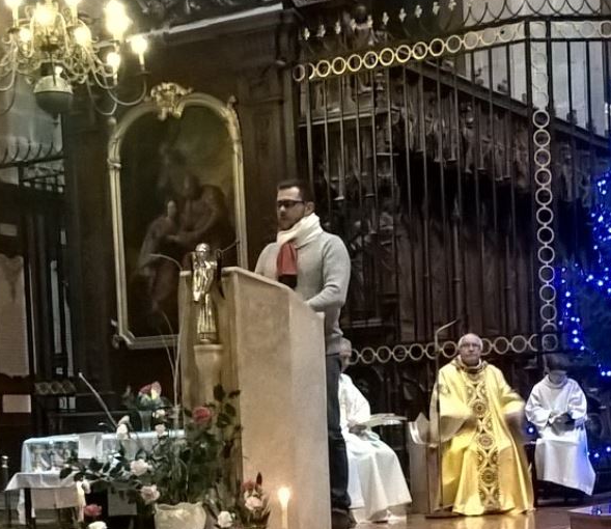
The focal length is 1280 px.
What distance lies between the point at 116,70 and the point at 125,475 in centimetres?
519

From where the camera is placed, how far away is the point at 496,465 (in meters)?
9.03

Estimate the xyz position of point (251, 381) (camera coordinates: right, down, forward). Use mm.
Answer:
(-256, 557, 6129)

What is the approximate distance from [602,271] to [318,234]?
3.46 m

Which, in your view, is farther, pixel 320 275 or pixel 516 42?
pixel 516 42

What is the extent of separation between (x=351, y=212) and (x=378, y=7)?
23.9ft

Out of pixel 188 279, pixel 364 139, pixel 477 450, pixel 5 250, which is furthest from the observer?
pixel 5 250

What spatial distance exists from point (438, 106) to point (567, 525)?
3766 millimetres

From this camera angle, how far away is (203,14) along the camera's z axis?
11.2 m

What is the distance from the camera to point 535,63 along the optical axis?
1362 cm

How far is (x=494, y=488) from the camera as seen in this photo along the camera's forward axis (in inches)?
356

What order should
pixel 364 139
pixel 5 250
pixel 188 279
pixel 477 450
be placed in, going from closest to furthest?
1. pixel 188 279
2. pixel 477 450
3. pixel 364 139
4. pixel 5 250

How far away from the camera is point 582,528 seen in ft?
22.4

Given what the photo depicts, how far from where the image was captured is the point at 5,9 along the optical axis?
16353mm

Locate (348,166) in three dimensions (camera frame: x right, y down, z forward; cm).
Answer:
(35, -81, 1058)

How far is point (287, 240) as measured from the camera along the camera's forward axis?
695 centimetres

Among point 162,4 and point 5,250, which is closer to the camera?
point 162,4

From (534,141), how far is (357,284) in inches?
73.5

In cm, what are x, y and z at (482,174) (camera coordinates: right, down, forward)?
(159, -80, 1140)

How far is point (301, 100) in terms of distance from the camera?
10.8 metres

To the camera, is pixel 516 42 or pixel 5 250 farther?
pixel 5 250

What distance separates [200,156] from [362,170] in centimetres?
158

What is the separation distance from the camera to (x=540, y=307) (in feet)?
32.4
